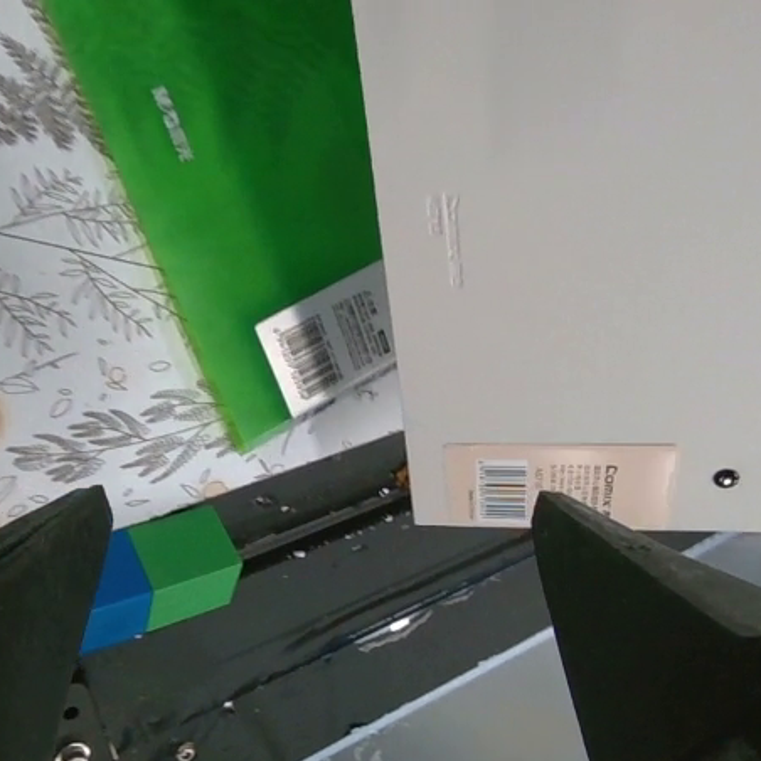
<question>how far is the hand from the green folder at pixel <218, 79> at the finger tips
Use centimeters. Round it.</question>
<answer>18 cm</answer>
